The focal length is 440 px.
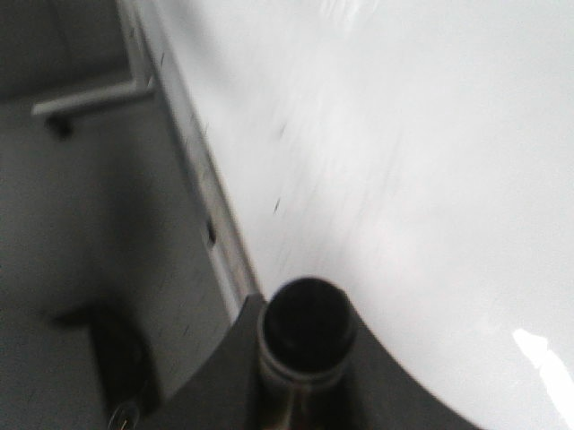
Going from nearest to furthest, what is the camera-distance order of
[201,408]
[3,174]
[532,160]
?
1. [201,408]
2. [532,160]
3. [3,174]

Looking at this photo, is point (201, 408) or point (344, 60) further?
point (344, 60)

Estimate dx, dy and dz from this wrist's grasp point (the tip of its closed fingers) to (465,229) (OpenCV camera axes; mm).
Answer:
(95, -19, 124)

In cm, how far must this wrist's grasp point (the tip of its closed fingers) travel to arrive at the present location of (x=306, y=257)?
17.7

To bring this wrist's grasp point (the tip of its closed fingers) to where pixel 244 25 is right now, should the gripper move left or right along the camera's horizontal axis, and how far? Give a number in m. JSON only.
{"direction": "left", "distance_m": 0.036}

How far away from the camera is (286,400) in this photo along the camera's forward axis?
0.081 m

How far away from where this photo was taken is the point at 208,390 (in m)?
0.071

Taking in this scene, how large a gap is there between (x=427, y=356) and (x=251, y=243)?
13.9cm

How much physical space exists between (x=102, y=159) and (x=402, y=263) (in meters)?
1.008

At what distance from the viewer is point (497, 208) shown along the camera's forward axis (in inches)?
9.17

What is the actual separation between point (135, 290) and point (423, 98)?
2.601ft

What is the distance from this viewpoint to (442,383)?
0.243 metres

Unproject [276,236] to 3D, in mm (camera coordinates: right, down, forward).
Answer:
(-10, 21, 308)

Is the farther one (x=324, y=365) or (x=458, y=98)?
(x=458, y=98)

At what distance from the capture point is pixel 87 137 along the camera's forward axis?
3.790ft

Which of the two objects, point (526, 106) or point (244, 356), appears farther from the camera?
point (526, 106)

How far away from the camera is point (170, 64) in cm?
37.6

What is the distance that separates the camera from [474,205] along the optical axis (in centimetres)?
23.9

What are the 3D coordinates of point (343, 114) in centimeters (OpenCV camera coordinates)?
(3.4, -5.9, 28.4)

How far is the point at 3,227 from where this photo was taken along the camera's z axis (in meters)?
0.941

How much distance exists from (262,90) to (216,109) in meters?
0.045

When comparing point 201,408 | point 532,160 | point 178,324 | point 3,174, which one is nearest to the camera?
point 201,408

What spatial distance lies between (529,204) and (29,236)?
0.987 metres

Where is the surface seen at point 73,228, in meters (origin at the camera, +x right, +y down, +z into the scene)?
(-0.472, 0.051, 0.964)

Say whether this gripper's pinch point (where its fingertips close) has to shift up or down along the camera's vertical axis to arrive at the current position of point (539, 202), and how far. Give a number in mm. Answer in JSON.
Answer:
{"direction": "up", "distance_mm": 33}

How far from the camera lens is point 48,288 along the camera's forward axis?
90.4cm
